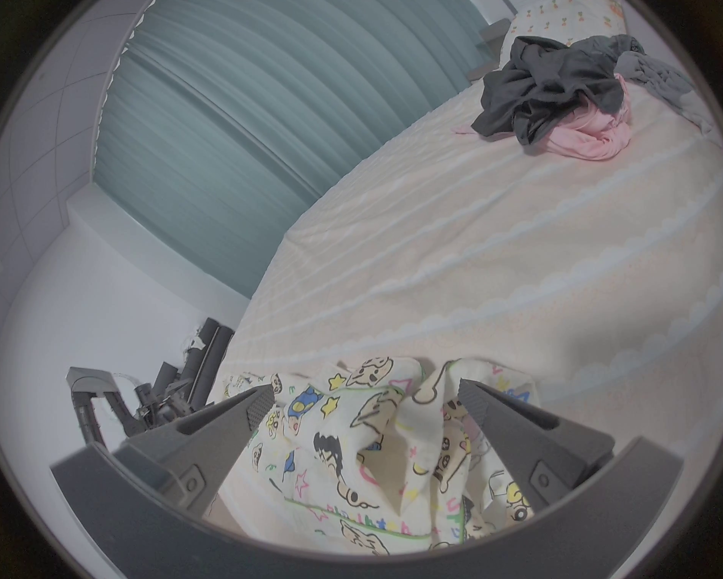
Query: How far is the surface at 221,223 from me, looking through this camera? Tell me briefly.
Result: From the viewpoint of this photo, the surface at 221,223 is 61.0 in away.
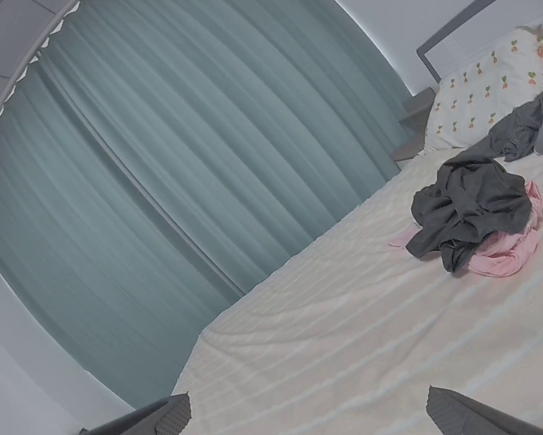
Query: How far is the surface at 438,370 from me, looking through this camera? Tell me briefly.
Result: From the viewpoint of this photo, the surface at 438,370 is 10.5 in away.
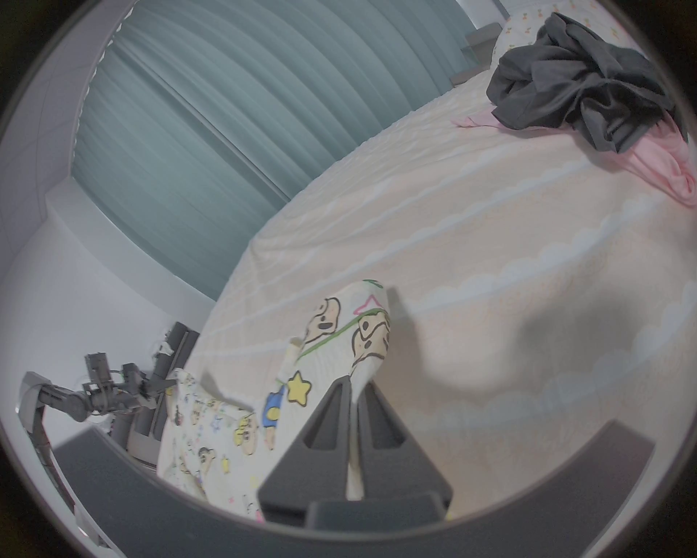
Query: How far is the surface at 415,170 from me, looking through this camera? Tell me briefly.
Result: From the viewpoint of this photo, the surface at 415,170 is 9.9 in away.
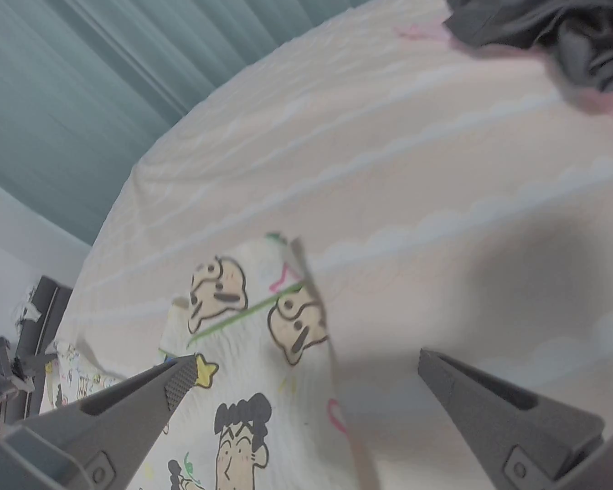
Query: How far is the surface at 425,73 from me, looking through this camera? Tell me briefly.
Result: From the viewpoint of this photo, the surface at 425,73 is 7.3 in away.
